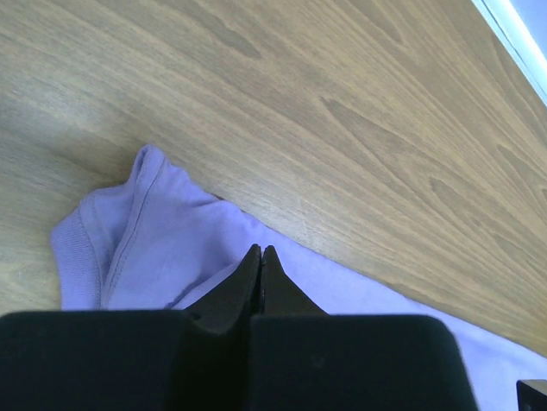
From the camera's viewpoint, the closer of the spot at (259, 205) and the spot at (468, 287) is the spot at (259, 205).
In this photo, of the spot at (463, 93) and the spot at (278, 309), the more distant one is the spot at (463, 93).
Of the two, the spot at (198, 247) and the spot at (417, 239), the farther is the spot at (417, 239).
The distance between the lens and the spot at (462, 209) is 30.3 centimetres.
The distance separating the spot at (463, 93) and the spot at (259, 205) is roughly 20.5 centimetres.
